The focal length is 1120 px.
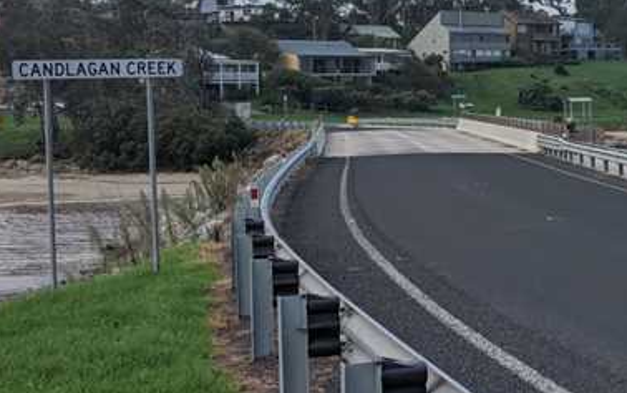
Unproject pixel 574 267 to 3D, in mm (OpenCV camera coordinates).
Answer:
(2917, 810, 12367)

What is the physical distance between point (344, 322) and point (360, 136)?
5480 cm

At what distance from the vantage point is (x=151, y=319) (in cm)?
966

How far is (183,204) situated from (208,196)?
3312mm

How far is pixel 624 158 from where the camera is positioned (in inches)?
1110

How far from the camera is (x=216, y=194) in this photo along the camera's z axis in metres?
25.9

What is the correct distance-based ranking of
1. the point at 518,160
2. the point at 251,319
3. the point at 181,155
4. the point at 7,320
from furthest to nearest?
the point at 181,155, the point at 518,160, the point at 7,320, the point at 251,319

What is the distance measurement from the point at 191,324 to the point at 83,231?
28234mm

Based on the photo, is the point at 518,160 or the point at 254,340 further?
the point at 518,160

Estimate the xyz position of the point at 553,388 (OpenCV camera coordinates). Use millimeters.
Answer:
(1485, 1197, 6914)

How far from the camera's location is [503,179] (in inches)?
1124

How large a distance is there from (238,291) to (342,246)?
5.16m

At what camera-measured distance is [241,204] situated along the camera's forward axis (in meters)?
12.6

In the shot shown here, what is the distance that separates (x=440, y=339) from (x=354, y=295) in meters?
2.38

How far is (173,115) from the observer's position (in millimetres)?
70410

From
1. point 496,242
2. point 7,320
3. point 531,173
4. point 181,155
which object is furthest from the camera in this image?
point 181,155

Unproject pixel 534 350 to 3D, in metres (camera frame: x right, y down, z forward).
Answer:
(1.60, 1.12, 8.08)

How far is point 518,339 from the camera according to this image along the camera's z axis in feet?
27.9

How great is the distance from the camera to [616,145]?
5013 cm

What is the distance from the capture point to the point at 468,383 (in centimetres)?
712

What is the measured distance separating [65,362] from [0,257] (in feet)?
75.1

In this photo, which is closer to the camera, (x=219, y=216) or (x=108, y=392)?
(x=108, y=392)

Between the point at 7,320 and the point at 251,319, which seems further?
the point at 7,320
